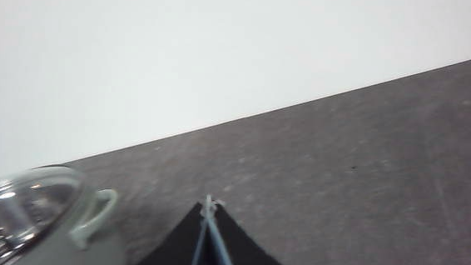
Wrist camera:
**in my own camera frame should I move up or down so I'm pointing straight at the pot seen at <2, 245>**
Down

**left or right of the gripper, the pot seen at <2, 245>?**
Left

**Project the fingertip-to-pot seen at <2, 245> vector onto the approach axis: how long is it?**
0.286 metres

